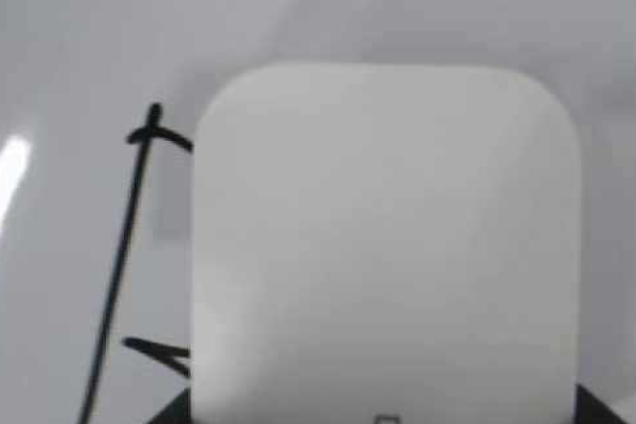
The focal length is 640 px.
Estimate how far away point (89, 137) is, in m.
0.14
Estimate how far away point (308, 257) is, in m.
0.10
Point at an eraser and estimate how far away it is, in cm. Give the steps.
Pixel: (383, 313)
Edge pixels: (191, 343), (577, 349)
Apparent size = √((577 - 191)² + (349 - 343)²) = 386 px
True size ≈ 6.0 cm
Depth = focal length · true size / apparent size = 640 · 6.0 / 386 = 9.9 cm
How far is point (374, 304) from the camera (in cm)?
10.0
